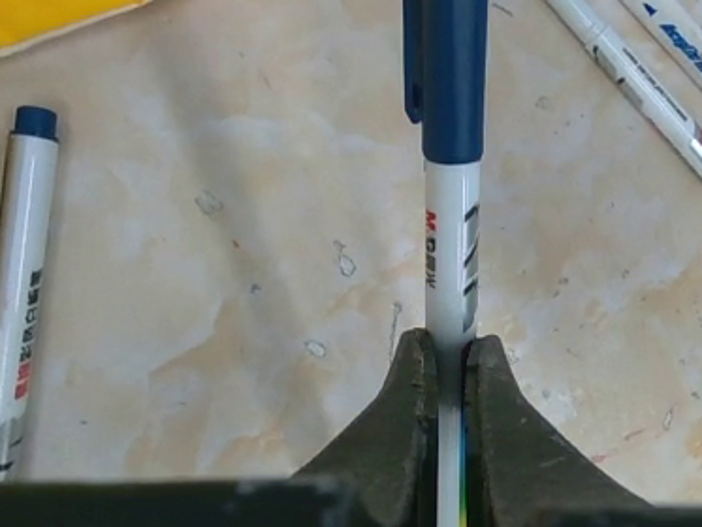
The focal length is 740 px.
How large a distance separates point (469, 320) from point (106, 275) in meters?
0.100

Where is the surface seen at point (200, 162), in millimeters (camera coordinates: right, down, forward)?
(-39, -26, 200)

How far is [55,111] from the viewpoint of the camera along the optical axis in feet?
0.633

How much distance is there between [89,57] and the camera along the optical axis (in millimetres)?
195

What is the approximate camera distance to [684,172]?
0.230 metres

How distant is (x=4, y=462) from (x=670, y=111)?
0.205m

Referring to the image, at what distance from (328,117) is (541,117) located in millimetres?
66

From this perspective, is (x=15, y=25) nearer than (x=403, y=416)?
No

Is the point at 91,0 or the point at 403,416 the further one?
the point at 91,0

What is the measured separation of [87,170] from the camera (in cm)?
19.4

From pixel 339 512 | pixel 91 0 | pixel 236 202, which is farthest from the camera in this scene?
pixel 236 202

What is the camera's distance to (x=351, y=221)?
207 millimetres

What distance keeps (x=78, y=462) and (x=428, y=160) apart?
0.395ft

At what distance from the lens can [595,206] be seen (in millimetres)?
223

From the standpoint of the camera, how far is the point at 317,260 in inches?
8.05

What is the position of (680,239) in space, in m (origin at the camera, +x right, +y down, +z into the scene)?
(0.108, -0.008, 0.229)

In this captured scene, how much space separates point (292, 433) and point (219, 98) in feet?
0.299

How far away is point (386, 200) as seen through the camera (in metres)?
0.209

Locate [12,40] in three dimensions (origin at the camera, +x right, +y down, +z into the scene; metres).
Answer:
(-0.078, -0.052, 0.181)

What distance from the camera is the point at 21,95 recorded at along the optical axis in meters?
0.192

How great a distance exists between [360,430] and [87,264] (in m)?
0.118

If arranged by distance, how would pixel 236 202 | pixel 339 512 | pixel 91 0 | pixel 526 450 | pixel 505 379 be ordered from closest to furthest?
pixel 339 512, pixel 526 450, pixel 505 379, pixel 91 0, pixel 236 202

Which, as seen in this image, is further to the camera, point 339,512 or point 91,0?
point 91,0
